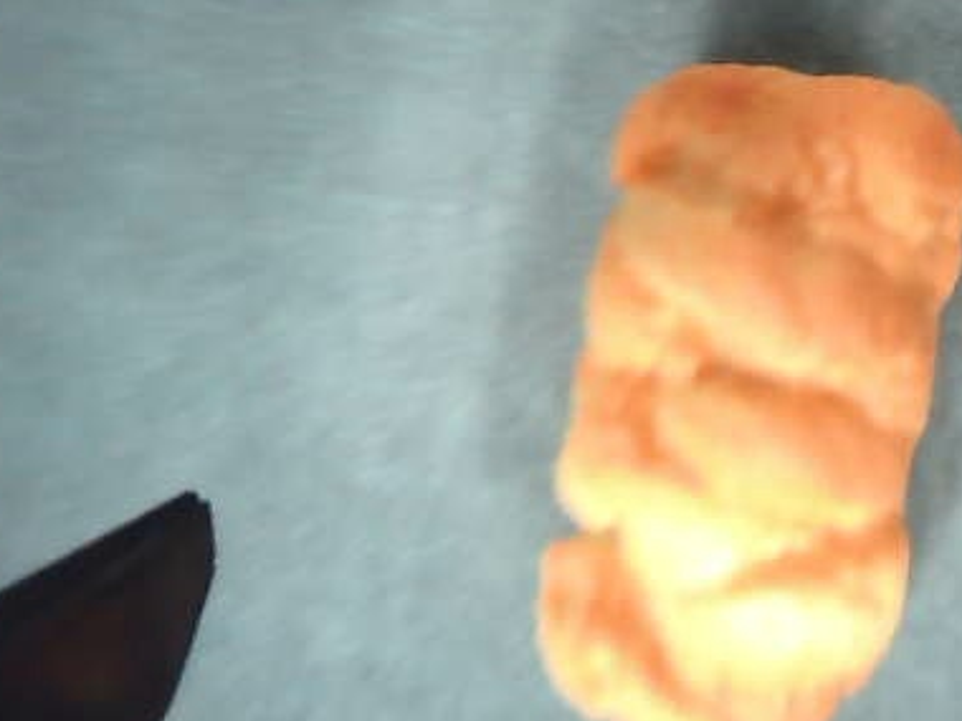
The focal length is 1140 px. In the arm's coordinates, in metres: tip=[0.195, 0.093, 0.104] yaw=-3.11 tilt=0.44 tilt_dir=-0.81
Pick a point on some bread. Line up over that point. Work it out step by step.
Bread: pixel (748, 411)
Spot straight below the gripper: (723, 447)
Offset right in the image ≈ 0.003 m
Offset up in the image ≈ 0.005 m
Image right, in the arm's axes = (cos(yaw), sin(yaw)) = (cos(-3.11), sin(-3.11)) = (-1.000, -0.032)
Image up, in the arm's axes = (-sin(yaw), cos(yaw)) = (0.032, -1.000)
Move = offset right * image right + offset up * image up = 0.003 * (-1.000, -0.032) + 0.005 * (0.032, -1.000) = (-0.003, -0.005) m
Target = tip + move = (0.195, 0.093) + (-0.003, -0.005) = (0.192, 0.088) m
Distance to move = sqrt((-0.003)^2 + (-0.005)^2) = 0.006 m
Already lined up (within 0.02 m)? 0.006 < 0.02, so yes
